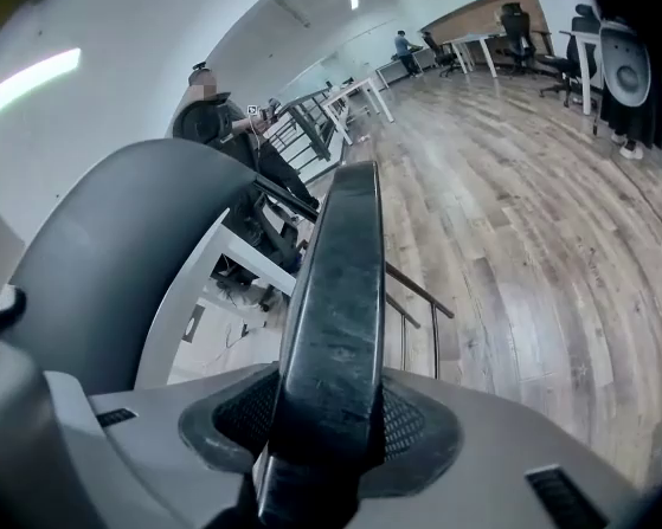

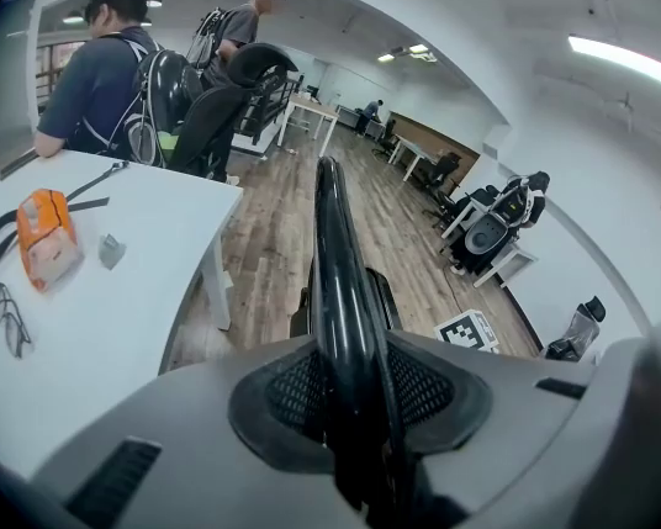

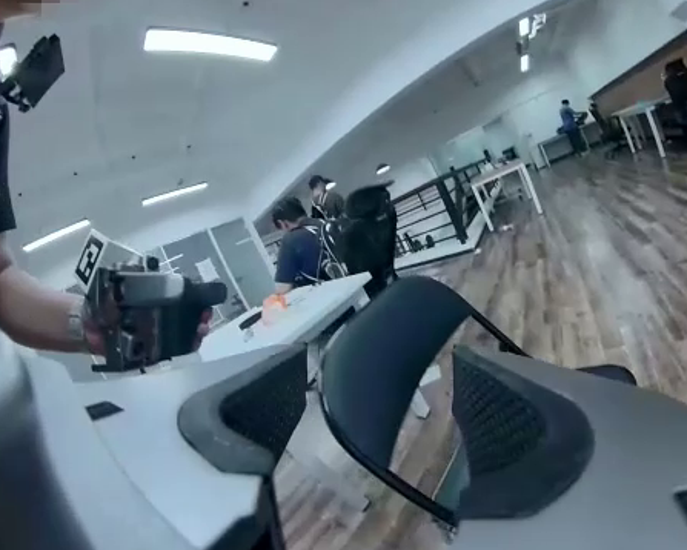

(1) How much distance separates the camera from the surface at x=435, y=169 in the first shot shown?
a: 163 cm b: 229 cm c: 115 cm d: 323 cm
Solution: c
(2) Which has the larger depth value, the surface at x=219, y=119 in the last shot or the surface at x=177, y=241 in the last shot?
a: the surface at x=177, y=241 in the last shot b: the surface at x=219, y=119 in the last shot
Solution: a
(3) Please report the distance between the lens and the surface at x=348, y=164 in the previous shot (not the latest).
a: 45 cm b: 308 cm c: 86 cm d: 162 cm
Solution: b
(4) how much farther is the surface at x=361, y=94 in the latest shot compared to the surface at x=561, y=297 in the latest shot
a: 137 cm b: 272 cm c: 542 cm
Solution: a
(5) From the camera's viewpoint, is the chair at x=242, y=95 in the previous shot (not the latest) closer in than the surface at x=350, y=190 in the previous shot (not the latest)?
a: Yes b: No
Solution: a
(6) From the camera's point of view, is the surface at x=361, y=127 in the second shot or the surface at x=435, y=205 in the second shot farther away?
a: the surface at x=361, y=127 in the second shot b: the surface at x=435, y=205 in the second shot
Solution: a
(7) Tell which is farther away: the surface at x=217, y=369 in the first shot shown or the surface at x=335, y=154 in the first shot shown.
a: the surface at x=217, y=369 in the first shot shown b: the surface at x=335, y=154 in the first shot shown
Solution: b
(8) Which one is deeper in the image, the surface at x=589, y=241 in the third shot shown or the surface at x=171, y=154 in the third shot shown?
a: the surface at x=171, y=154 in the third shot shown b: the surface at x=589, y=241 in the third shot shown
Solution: a
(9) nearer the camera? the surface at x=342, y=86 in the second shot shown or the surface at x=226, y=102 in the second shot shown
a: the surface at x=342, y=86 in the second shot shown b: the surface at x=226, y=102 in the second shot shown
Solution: b
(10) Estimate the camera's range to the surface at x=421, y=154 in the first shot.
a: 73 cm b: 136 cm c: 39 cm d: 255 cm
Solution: b
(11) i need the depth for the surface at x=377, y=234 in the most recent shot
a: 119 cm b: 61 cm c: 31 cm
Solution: a
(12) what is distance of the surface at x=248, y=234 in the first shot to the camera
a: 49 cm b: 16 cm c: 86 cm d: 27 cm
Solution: c
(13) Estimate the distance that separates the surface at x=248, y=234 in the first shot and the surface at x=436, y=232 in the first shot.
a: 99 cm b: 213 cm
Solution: a
